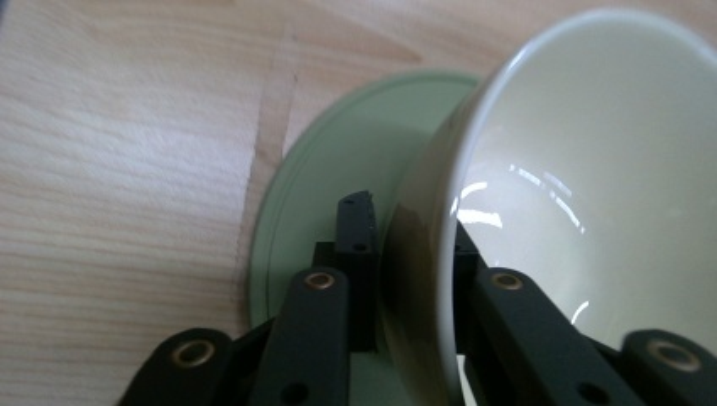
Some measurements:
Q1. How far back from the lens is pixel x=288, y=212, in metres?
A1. Around 0.116 m.

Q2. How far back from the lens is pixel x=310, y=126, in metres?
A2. Around 0.122 m.

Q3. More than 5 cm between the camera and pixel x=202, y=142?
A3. Yes.

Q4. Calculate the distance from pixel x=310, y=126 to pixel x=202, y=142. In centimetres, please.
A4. Around 3.4 cm.

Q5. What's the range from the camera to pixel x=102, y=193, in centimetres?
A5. Around 10.2 cm.

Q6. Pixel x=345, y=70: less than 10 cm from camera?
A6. No.

